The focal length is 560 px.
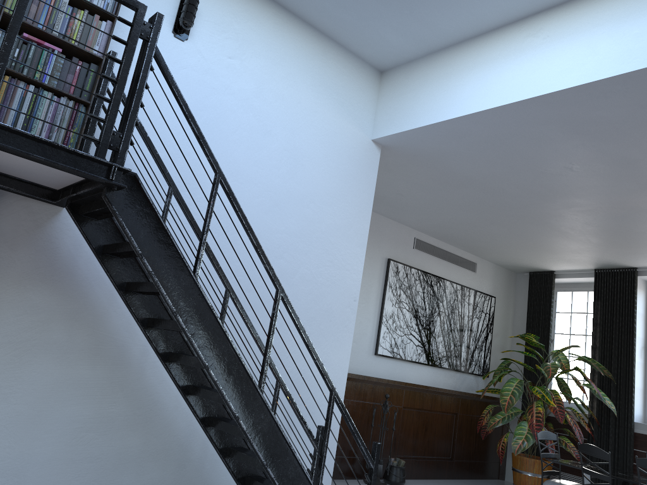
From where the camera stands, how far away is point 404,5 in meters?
4.30

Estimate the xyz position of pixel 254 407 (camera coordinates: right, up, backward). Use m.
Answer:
(-0.38, -1.04, -3.09)

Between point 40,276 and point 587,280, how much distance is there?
8.04m

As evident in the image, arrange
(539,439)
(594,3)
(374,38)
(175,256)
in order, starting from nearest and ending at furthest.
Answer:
(175,256), (594,3), (374,38), (539,439)

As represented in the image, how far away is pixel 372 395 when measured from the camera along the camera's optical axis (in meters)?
7.07

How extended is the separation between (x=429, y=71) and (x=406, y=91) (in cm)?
27

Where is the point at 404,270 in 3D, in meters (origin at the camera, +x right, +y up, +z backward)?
(1.10, -0.69, -7.66)

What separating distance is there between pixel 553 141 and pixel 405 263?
3.51 m

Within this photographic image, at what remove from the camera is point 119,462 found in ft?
11.2

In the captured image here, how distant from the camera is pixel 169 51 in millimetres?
3866

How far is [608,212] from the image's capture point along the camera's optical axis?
5958mm

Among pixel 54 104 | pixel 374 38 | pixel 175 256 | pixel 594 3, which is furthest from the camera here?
pixel 374 38

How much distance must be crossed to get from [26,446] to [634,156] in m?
4.78

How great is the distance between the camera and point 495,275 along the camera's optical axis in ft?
30.2

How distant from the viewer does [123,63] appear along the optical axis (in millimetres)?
2678

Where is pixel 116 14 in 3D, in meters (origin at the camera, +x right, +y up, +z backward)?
(-1.23, 1.22, -3.34)

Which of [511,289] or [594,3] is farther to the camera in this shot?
[511,289]

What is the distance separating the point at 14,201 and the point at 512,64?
11.4 ft

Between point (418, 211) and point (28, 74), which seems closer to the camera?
point (28, 74)

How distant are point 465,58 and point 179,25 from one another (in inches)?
88.5

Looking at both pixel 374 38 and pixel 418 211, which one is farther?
pixel 418 211

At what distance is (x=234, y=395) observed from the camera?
9.90ft

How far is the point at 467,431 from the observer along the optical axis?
8292mm
